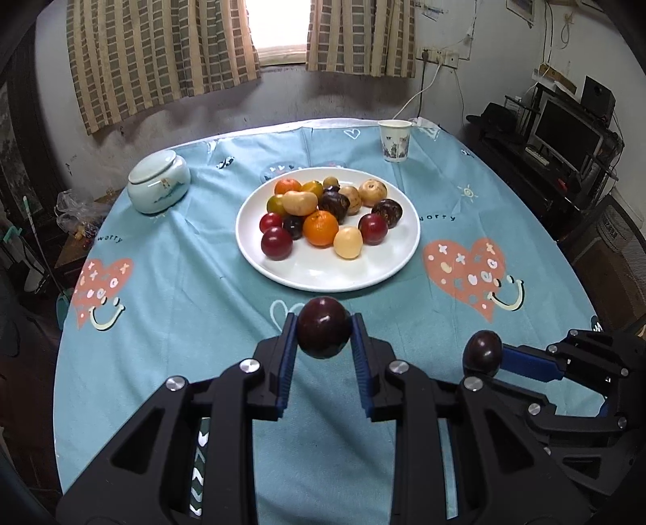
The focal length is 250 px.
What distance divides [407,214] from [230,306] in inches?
10.68

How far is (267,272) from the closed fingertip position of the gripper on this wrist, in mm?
151

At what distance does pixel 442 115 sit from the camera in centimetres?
105.4

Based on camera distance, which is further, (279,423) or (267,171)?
(267,171)

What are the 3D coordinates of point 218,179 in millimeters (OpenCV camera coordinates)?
(-206, -150, 443)

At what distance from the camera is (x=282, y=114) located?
984 millimetres

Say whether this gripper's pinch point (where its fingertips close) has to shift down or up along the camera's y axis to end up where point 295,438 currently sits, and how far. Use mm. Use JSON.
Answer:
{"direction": "down", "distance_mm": 137}

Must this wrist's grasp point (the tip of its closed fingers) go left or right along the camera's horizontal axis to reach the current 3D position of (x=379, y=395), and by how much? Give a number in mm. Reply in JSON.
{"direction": "right", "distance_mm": 18}

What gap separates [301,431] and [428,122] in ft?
2.612

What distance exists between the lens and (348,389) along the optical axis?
0.720ft

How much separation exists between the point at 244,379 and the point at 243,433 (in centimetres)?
2.2

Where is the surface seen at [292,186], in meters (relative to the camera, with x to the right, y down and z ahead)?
(-0.047, -0.106, 0.366)

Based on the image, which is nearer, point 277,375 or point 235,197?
point 277,375

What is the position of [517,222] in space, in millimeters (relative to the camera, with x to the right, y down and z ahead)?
(363, -62, 357)

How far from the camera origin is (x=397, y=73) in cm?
77.7

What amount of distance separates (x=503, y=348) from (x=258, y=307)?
0.245 meters

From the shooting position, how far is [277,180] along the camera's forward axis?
1.300ft

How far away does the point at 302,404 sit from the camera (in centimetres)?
20.9

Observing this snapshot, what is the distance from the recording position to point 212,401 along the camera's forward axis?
64 millimetres

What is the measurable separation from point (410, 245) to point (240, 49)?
944 millimetres

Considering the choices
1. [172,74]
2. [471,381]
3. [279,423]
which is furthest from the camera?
[172,74]

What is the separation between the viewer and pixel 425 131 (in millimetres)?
586

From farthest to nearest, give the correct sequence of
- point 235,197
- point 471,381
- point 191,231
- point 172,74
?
point 172,74 > point 235,197 > point 191,231 > point 471,381

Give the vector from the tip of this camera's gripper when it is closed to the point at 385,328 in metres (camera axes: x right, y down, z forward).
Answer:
(0.070, 0.046, 0.129)

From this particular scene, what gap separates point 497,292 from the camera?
28.3cm

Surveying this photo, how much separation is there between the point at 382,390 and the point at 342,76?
1161 millimetres

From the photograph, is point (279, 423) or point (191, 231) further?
point (191, 231)
